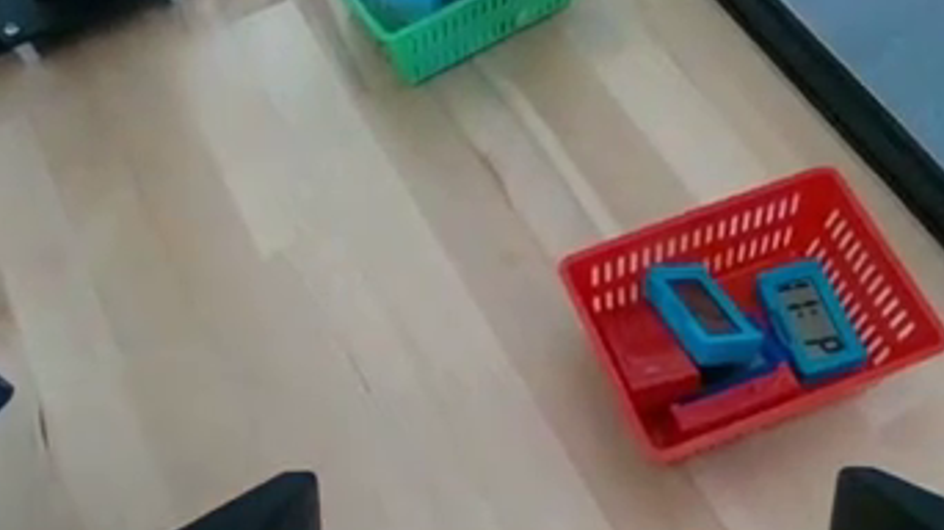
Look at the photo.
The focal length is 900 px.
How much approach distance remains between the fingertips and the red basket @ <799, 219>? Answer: 0.371m
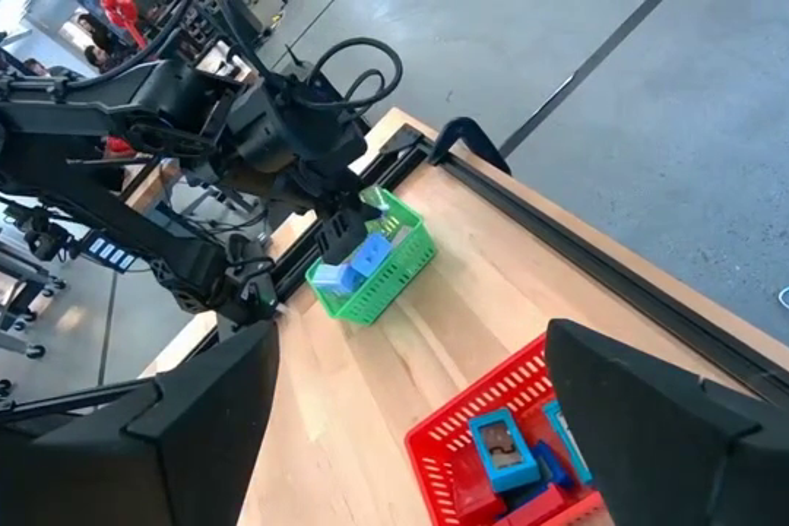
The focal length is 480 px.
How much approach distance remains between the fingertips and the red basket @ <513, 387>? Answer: 0.219m
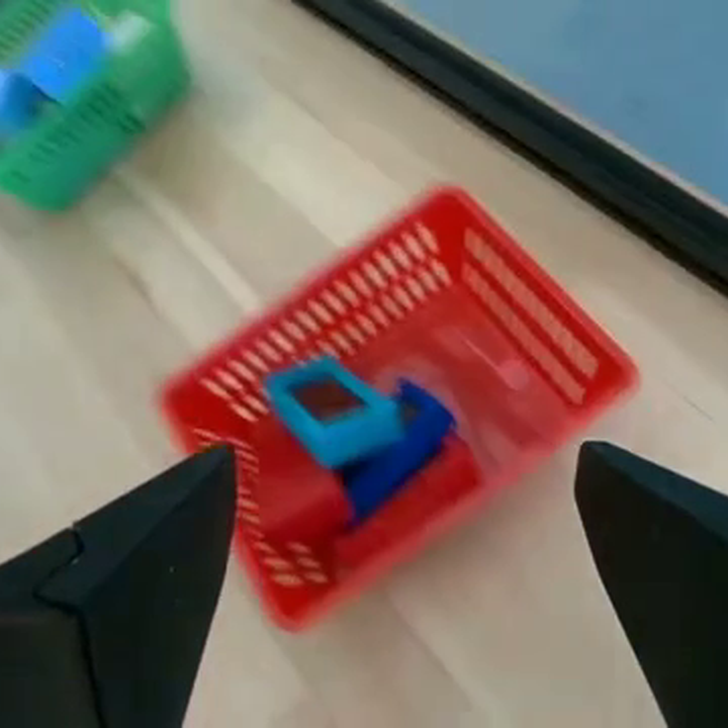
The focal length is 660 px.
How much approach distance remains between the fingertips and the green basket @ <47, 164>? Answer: 0.293m
